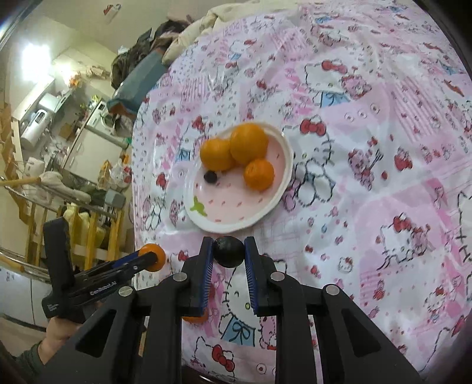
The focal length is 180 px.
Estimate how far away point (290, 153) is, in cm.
22.8
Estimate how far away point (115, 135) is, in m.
0.792
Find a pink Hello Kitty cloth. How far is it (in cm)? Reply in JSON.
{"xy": [366, 87], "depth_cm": 17.9}
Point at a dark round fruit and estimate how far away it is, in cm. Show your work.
Position in the image: (228, 248)
Edge pixels: (228, 235), (228, 268)
Apparent size = 268 - 235 = 33 px
Physical size ≈ 2.2 cm
Distance = focal length × physical size / apparent size = 180 × 2.2 / 33 = 12.0 cm
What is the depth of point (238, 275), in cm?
23.6
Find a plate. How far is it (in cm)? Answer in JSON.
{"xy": [223, 207], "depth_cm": 29.3}
